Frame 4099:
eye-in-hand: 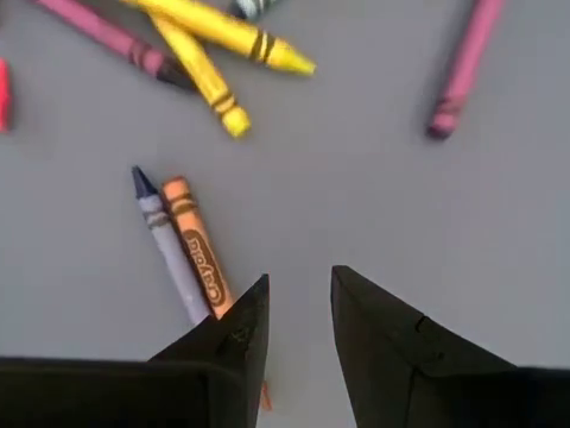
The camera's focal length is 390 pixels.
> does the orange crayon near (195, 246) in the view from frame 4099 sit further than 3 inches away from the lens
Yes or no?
yes
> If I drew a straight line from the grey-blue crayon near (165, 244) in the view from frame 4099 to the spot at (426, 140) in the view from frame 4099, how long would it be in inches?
4.1
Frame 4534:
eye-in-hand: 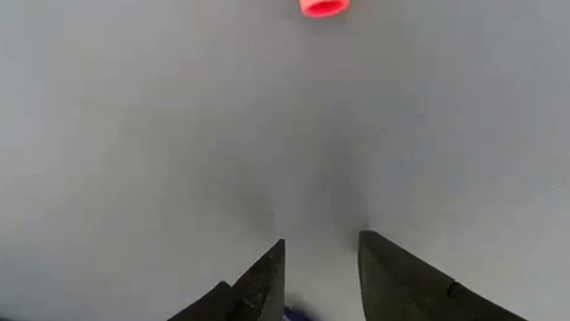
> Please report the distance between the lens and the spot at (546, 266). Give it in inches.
4.4
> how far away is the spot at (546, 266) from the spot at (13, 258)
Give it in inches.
6.3
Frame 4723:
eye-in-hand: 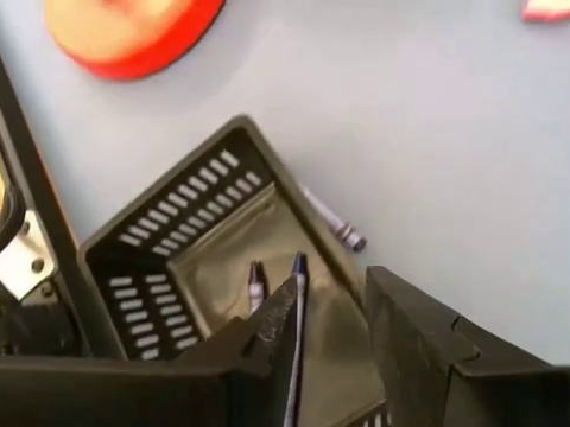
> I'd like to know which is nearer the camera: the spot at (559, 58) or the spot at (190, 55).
spot at (559, 58)
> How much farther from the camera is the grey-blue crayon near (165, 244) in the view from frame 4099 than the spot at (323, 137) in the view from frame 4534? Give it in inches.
1.2
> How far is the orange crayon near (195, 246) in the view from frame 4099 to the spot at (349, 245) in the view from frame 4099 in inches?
2.3
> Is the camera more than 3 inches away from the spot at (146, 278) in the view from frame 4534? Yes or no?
yes
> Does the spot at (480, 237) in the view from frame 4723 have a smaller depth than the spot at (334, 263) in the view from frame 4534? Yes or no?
no
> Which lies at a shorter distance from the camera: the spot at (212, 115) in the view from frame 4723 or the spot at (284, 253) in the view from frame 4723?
spot at (284, 253) in the view from frame 4723
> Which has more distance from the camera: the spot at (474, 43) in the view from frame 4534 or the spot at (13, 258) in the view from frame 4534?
spot at (13, 258) in the view from frame 4534
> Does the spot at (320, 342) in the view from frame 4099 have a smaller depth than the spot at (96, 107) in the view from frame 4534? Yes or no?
no
